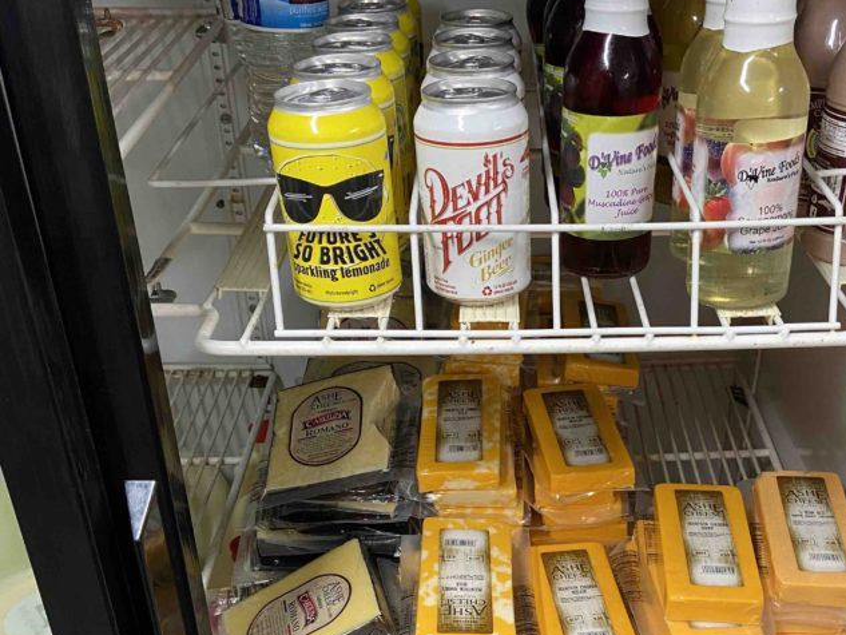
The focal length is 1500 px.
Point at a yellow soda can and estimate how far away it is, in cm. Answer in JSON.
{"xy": [336, 193], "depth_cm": 85.8}
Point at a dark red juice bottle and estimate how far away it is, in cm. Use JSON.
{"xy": [612, 106], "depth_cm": 88.0}
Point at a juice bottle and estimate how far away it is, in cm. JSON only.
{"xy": [751, 126], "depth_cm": 86.4}
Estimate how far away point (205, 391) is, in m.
1.364
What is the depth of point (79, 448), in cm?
79.3
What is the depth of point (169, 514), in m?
0.845
